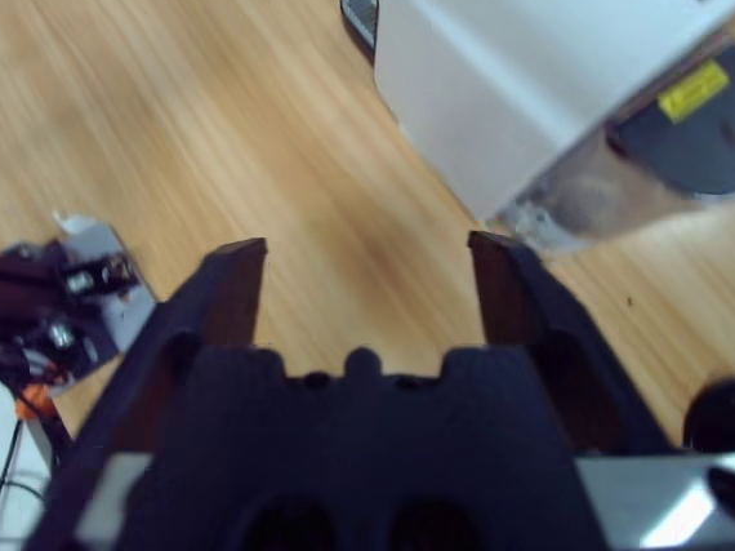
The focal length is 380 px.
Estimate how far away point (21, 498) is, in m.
0.288
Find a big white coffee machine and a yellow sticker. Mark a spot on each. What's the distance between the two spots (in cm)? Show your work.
Big white coffee machine: at (544, 48), depth ~ 18.5 cm
Yellow sticker: at (693, 89), depth ~ 18.9 cm
Difference in the image plane ~ 8.0 cm
Depth difference = 18.9 - 18.5 = 0.4 cm
Distance = sqrt(difference in the image plane**2 + depth difference**2) = sqrt(8.0**2 + 0.4**2) = 8.0 cm
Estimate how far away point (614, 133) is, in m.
0.183
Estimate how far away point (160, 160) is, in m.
0.349
